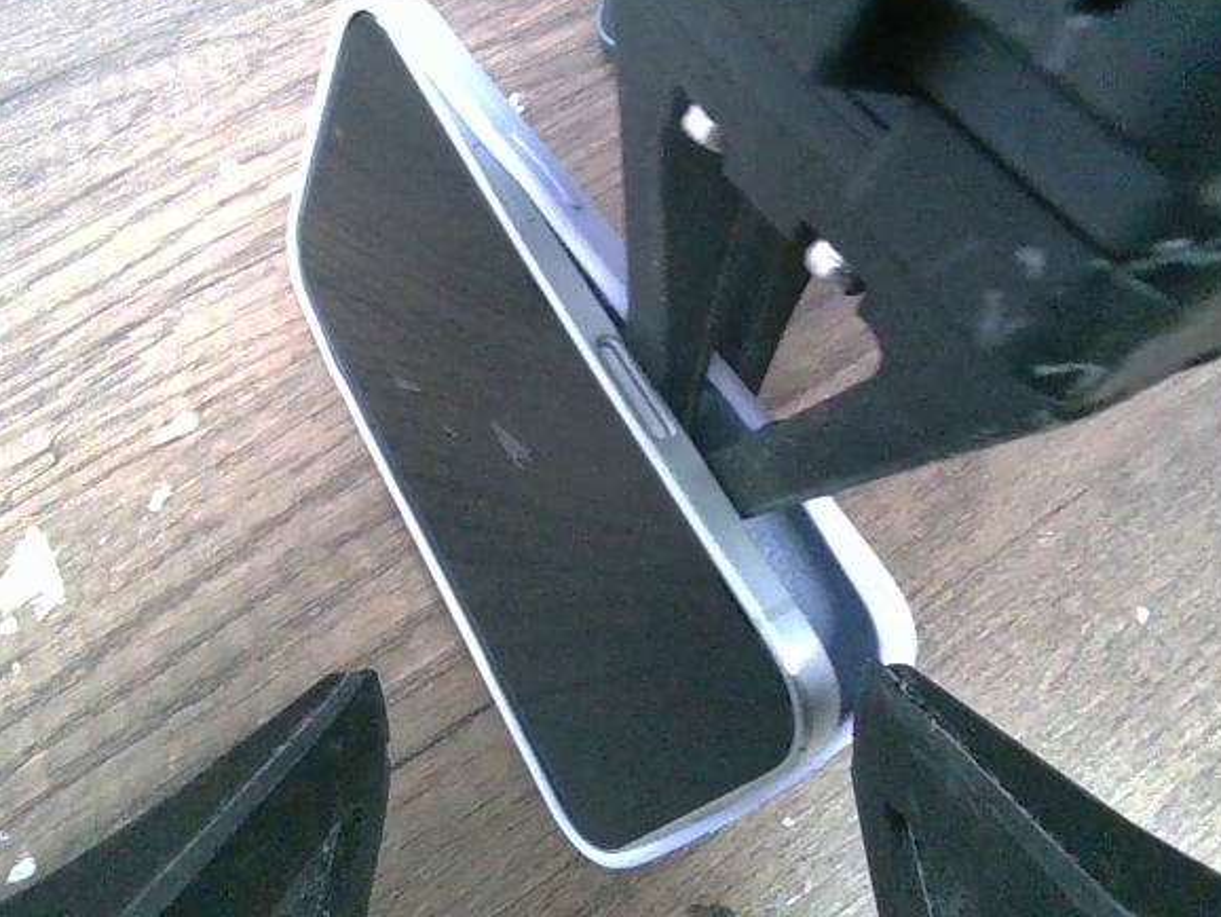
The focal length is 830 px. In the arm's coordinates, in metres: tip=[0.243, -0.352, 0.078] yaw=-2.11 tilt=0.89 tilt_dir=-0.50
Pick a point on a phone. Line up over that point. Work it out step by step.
Phone: pixel (660, 675)
Where the gripper would land: (631, 742)
Error right in the picture ≈ 0.005 m
Error up in the picture ≈ 0.008 m
Picture right, in the arm's axes = (cos(yaw), sin(yaw)) = (cos(-2.11), sin(-2.11)) = (-0.513, -0.858)
Picture up, in the arm's axes = (-sin(yaw), cos(yaw)) = (0.858, -0.513)
Move = error right × picture right + error up × picture up = 0.005 × (-0.513, -0.858) + 0.008 × (0.858, -0.513) = (0.004, -0.008) m
New position = tip + move = (0.243, -0.352) + (0.004, -0.008) = (0.247, -0.360) m
Length of the move = √(0.004² + (-0.008)²) = 0.009 m
Already lined up (within 0.02 m)? 0.009 < 0.02, so yes
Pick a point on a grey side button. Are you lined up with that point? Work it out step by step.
Grey side button: pixel (645, 408)
Where the gripper would land: (631, 742)
Error right in the picture ≈ 0.004 m
Error up in the picture ≈ 0.040 m
Picture right, in the arm's axes = (cos(yaw), sin(yaw)) = (cos(-2.11), sin(-2.11)) = (-0.513, -0.858)
Picture up, in the arm's axes = (-sin(yaw), cos(yaw)) = (0.858, -0.513)
Move = error right × picture right + error up × picture up = 0.004 × (-0.513, -0.858) + 0.040 × (0.858, -0.513) = (0.032, -0.024) m
New position = tip + move = (0.243, -0.352) + (0.032, -0.024) = (0.275, -0.376) m
Length of the move = √(0.032² + (-0.024)²) = 0.040 m
Lined up (within 0.02 m)? 0.040 ≥ 0.02, so no
